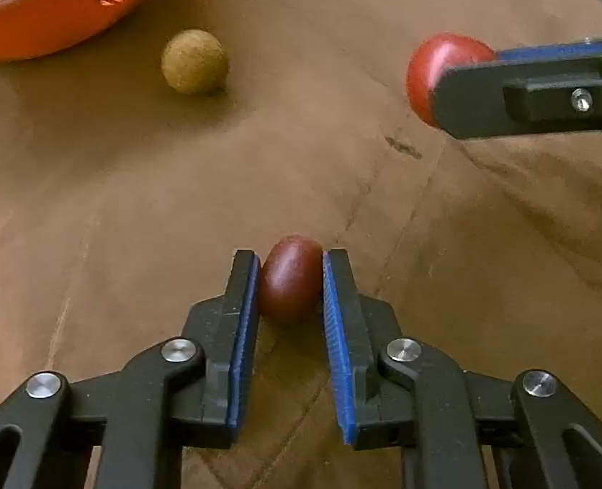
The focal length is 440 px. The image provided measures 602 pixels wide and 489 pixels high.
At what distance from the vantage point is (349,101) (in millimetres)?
198

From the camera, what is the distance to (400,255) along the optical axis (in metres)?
0.16

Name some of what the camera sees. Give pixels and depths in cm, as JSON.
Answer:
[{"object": "brown tablecloth", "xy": [16, 195], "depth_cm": 16.4}, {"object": "dark red oval fruit", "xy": [289, 276], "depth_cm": 12.6}]

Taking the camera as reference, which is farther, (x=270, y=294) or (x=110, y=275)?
(x=110, y=275)

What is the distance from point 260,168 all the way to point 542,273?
0.407ft

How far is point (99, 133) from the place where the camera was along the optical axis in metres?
0.18

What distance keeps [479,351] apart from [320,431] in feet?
0.20

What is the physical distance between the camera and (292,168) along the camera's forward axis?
0.18 meters

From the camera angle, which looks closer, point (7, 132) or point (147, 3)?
point (7, 132)

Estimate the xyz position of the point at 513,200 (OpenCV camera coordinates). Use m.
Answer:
(0.092, -0.016, 0.177)

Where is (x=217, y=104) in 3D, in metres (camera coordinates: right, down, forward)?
(-0.039, -0.063, 0.193)

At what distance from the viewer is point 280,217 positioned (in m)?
0.17

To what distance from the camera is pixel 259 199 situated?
6.79 inches

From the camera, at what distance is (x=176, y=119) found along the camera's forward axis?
0.19 metres

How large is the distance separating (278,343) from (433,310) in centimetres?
5.6

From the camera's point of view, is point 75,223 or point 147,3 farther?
point 147,3

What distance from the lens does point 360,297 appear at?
0.341 ft
